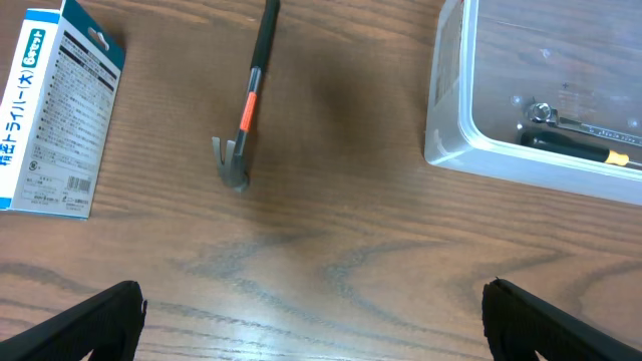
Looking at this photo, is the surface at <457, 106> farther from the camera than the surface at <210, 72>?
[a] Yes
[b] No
[b]

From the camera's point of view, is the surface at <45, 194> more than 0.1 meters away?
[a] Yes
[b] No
[a]

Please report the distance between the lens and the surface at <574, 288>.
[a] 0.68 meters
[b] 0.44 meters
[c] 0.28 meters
[c]

